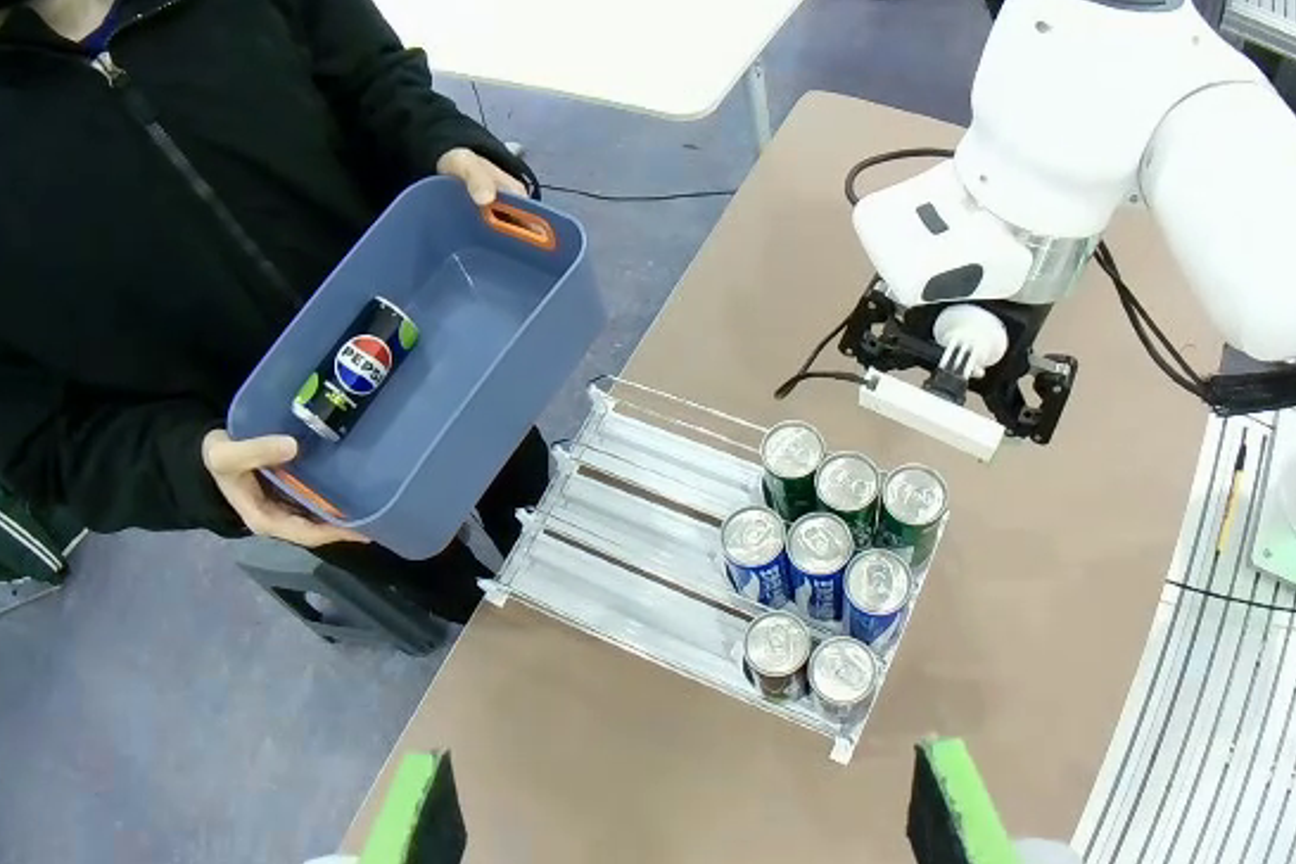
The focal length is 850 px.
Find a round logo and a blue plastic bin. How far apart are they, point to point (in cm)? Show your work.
Round logo: at (364, 359), depth ≈ 64.1 cm
Blue plastic bin: at (497, 281), depth ≈ 71.4 cm
Difference across the image ≈ 12.0 cm
Depth difference = 71.4 − 64.1 = 7.3 cm
Total distance = √(difference across the image² + depth difference²) = √(12.0² + 7.3²) = 14.0 cm
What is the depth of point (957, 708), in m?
0.714
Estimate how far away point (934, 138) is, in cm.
98.4
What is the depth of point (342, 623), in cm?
178.2
